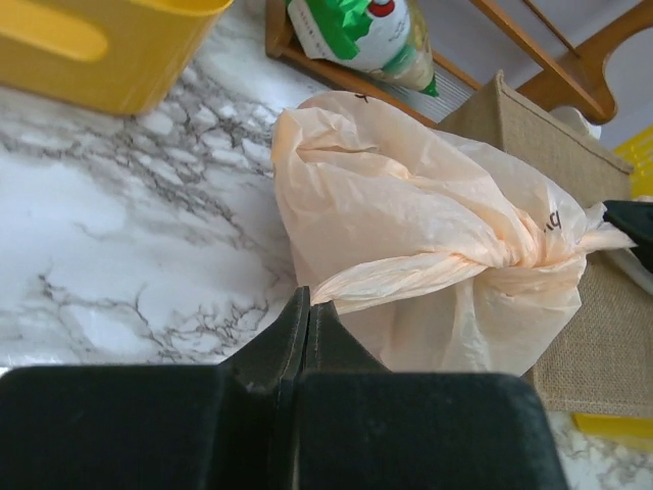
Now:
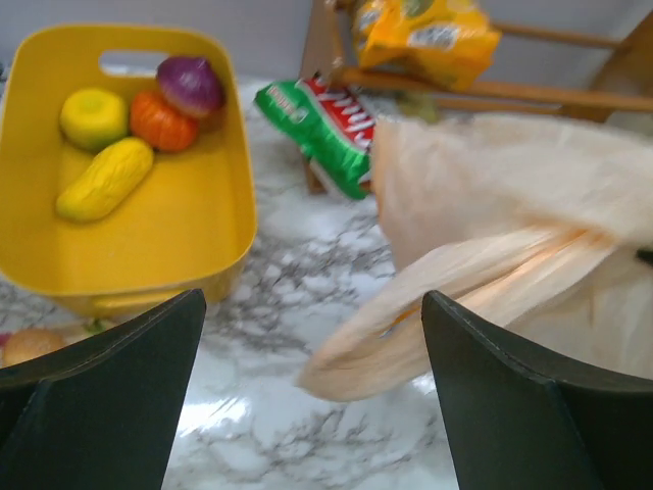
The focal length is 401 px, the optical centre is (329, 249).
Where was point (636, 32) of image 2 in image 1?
[586, 43]
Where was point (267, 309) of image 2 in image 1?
[190, 157]
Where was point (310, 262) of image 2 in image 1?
[255, 127]
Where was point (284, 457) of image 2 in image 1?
[179, 348]
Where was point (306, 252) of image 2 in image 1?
[252, 114]
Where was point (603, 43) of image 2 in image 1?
[563, 40]
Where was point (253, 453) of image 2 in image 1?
[130, 333]
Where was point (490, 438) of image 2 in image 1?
on the gripper
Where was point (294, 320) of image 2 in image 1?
[223, 182]
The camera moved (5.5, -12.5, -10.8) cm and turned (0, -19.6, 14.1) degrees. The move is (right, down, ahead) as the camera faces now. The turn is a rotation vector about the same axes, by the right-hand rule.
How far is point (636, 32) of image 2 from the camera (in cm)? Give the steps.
In image 1: (586, 43)
Lens distortion: small
Corrected for the turn = (586, 43) rotated by (0, 19.6, -14.1) degrees = (753, -121)
Parallax in y = -121 − 32 = -153 px
Pixels from centre = -121 − 249 = -370 px
Depth = (focal length × move down − pixels from centre × move ahead) ÷ parallax = (401 × (-12.5) − (-370) × (-10.8)) ÷ (-153) = (-5012.5 − 3996) ÷ (-153) = -9008.5 ÷ (-153) = 58.9 cm
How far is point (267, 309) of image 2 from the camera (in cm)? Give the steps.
In image 1: (190, 157)
Lens distortion: small
Corrected for the turn = (190, 157) rotated by (0, 19.6, -14.1) degrees = (314, 181)
Parallax in y = 181 − 309 = -128 px
Pixels from centre = 181 − 249 = -68 px
Depth = (focal length × move down − pixels from centre × move ahead) ÷ parallax = (401 × (-12.5) − (-68) × (-10.8)) ÷ (-128) = (-5012.5 − 734.4) ÷ (-128) = -5746.9 ÷ (-128) = 44.9 cm
